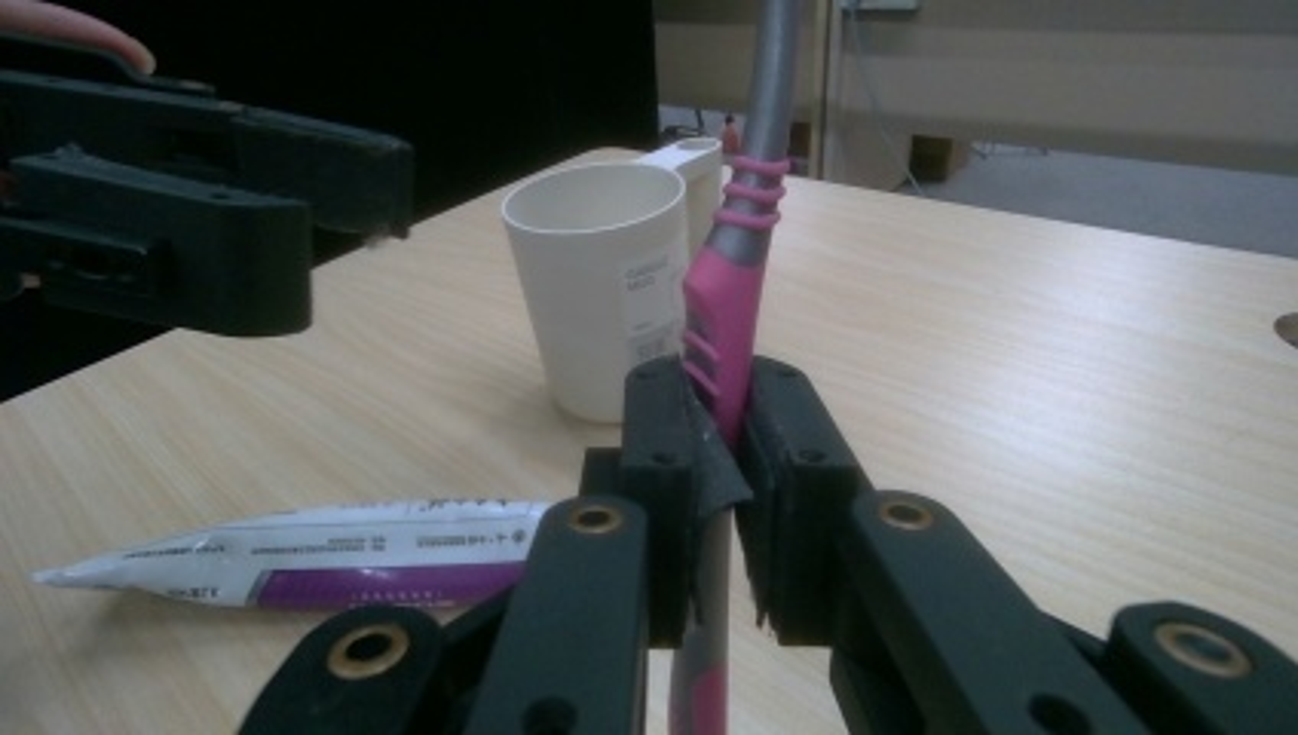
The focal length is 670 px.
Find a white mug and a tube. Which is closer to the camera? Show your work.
White mug: at (598, 289), depth ≈ 25.2 cm
Tube: at (313, 558), depth ≈ 21.6 cm
Compare the depths: 21.6 < 25.2
Answer: tube
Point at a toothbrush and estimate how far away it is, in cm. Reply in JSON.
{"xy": [733, 289], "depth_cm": 7.5}
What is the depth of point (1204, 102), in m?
1.22
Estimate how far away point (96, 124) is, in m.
0.14
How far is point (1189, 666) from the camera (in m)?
0.05
